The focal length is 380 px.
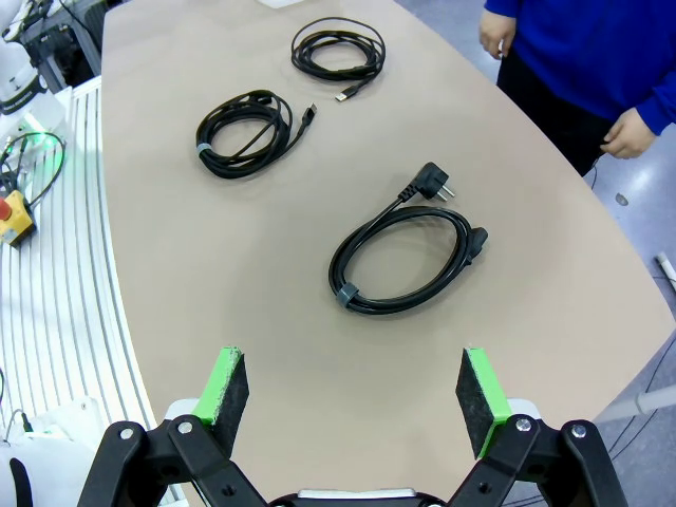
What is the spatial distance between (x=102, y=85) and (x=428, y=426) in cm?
73.4

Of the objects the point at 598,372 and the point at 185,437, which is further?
the point at 598,372

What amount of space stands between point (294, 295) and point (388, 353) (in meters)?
0.108

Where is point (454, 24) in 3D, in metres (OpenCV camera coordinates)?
(0.800, -1.656, 2.212)

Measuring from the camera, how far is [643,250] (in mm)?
1410

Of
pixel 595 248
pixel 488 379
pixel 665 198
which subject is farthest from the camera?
pixel 665 198

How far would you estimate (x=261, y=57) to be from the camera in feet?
1.822

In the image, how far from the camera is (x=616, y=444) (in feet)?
3.386

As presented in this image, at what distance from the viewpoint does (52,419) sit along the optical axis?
0.421 m

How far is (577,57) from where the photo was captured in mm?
519

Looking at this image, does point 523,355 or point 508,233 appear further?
point 508,233

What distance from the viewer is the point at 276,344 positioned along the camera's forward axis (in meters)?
0.355

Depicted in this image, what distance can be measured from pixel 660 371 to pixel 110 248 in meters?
1.885

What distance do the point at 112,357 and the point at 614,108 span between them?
955 mm

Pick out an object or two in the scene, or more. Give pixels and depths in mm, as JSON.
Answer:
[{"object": "tan table", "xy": [211, 276], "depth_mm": 385}]

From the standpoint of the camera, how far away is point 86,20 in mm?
1299

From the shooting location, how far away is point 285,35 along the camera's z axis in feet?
1.925

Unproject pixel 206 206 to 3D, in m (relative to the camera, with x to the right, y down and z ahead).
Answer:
(-0.155, -0.066, 0.424)
